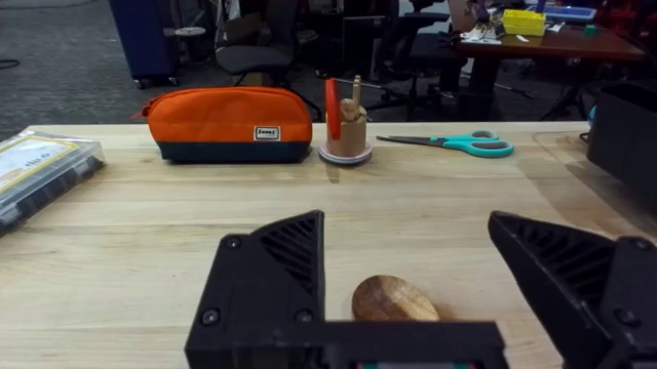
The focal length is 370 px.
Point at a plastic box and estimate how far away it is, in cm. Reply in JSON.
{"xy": [524, 22], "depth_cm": 156.1}
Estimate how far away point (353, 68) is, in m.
3.459
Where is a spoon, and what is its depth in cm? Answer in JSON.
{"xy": [386, 298], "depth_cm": 34.6}
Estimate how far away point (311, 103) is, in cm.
285.3
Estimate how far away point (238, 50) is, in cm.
245.7
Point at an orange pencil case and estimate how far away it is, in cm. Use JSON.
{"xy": [231, 124], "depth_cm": 52.5}
